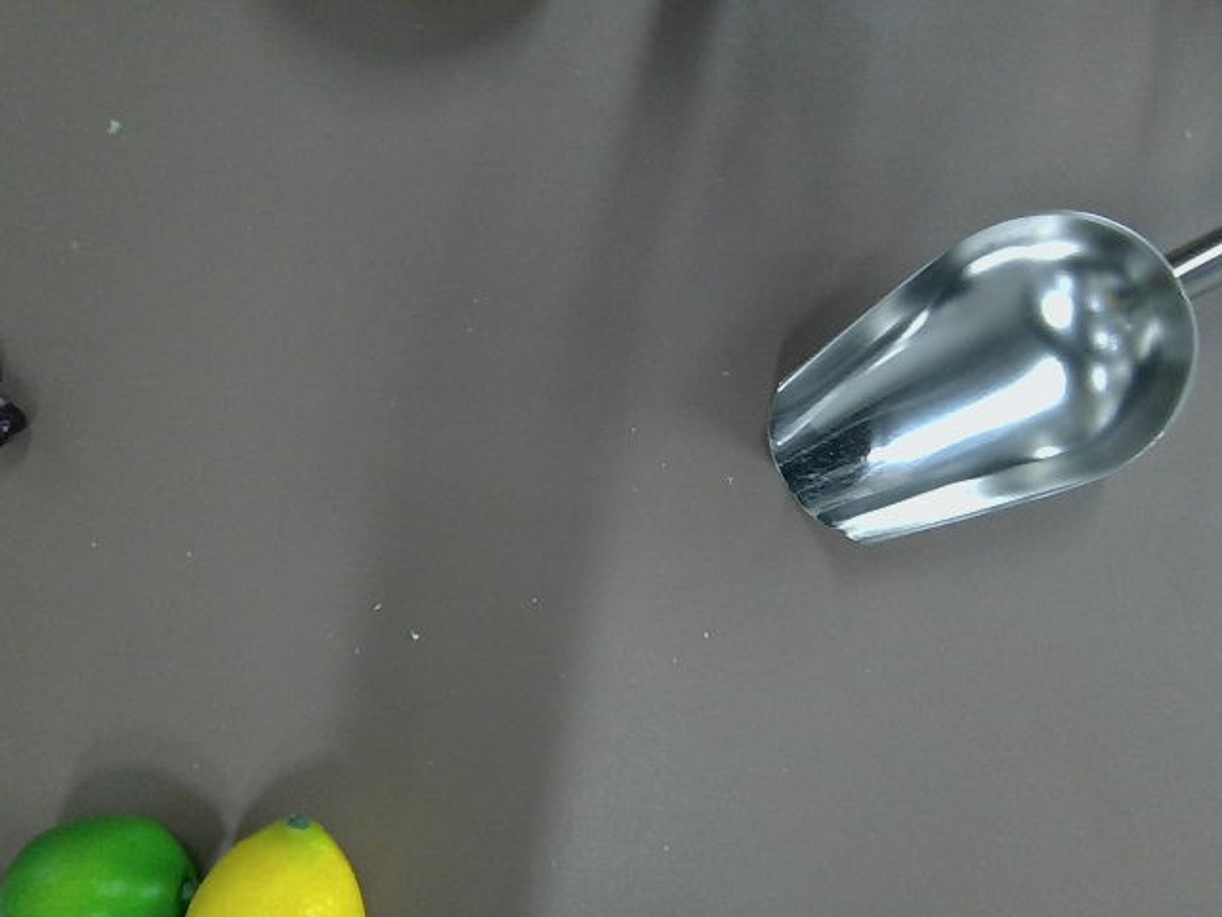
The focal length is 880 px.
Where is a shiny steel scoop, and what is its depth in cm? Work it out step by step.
Pixel: (1024, 367)
Opposite edges: (968, 238), (1039, 496)
Size in pixels = sqrt((1039 - 968)**2 + (496 - 238)**2) = 268 px
True size ~ 10.0 cm
Distance from the camera = focal length * true size / size in pixels = 880 * 10.0 / 268 = 32.8 cm
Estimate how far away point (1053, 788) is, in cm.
34.5
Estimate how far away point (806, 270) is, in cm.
35.0
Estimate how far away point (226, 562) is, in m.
0.366
